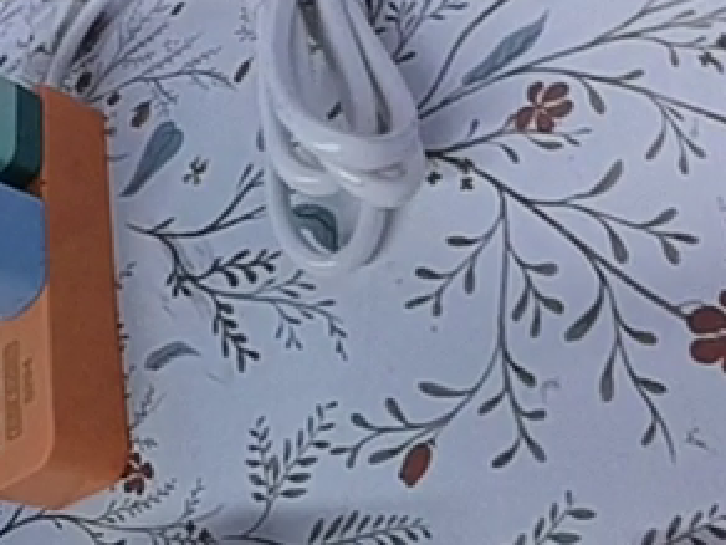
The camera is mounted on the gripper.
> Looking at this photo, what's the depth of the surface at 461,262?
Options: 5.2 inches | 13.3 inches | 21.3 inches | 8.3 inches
8.3 inches
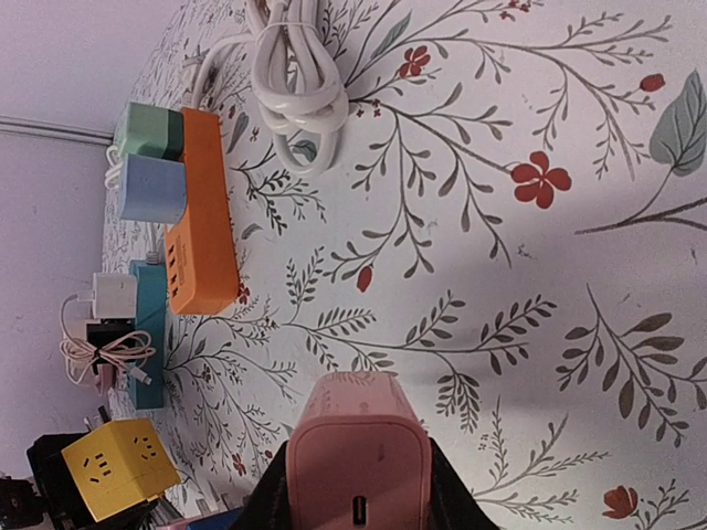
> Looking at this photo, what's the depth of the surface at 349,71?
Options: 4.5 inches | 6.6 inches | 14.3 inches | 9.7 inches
6.6 inches
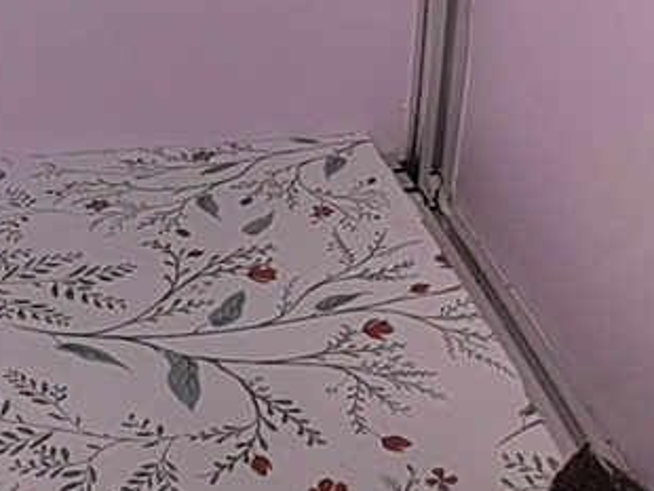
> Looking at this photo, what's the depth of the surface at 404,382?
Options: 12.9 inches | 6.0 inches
12.9 inches
